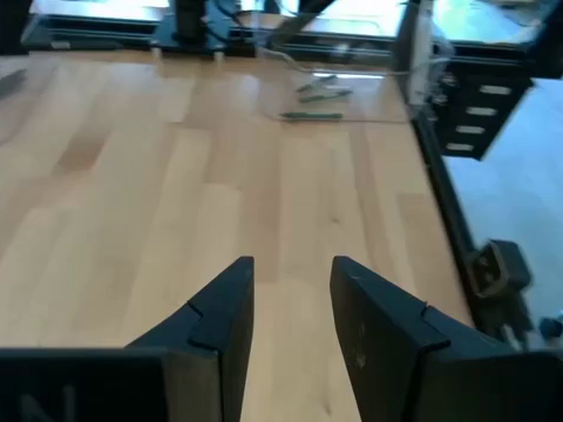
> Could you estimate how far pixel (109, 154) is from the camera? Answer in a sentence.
From the viewpoint of this photo, pixel (109, 154) is 47.9 cm away.
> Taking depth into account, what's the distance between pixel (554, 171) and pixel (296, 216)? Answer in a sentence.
The distance of pixel (554, 171) from pixel (296, 216) is about 173.1 cm.
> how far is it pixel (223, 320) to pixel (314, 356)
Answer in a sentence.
Measured in 3D, the distance from pixel (223, 320) to pixel (314, 356) is 29.4 cm.
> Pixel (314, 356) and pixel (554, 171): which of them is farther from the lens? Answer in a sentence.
Between pixel (314, 356) and pixel (554, 171), the greater distance from the camera belongs to pixel (554, 171).
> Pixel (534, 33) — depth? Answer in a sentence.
From where the picture was taken, pixel (534, 33) is about 63.1 cm away.
